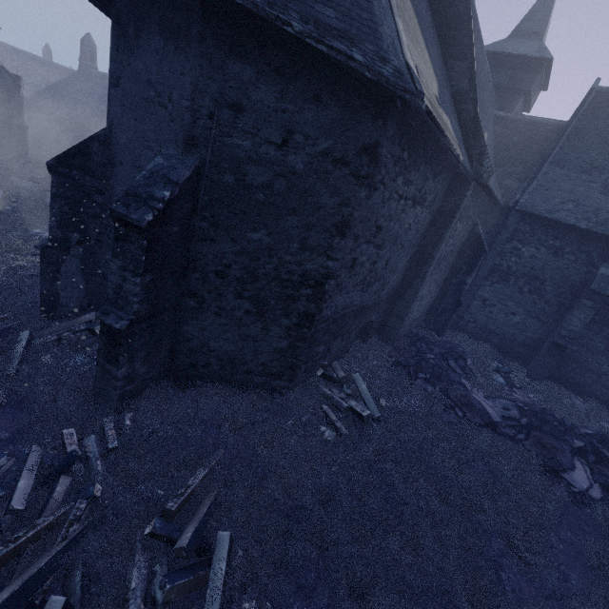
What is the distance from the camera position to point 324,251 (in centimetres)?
640

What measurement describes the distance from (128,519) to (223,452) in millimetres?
1830

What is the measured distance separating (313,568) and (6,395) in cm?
634

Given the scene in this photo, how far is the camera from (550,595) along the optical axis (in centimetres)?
561

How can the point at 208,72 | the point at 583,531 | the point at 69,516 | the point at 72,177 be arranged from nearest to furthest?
the point at 69,516, the point at 208,72, the point at 72,177, the point at 583,531

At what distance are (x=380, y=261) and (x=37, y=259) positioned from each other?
11.3 meters

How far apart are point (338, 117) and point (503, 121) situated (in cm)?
1730

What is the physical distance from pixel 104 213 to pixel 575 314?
17428 millimetres

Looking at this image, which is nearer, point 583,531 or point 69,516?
point 69,516

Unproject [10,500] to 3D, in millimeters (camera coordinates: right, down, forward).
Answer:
(-3965, 2654, 4113)

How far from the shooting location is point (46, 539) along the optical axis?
3.94 meters

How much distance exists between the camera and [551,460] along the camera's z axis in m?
8.88

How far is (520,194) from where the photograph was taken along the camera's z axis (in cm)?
1412

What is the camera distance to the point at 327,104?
523cm

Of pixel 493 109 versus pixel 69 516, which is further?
pixel 493 109

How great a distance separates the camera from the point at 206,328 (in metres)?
6.69

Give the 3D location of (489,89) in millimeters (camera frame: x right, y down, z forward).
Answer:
(9678, -11220, 15922)

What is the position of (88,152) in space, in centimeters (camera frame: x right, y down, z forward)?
(-459, -322, 646)

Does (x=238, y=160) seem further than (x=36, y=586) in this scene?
Yes

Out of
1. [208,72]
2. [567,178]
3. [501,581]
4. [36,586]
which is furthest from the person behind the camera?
[567,178]

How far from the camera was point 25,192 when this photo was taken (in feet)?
53.4

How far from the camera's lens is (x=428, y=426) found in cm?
837

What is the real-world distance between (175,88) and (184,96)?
0.29 meters
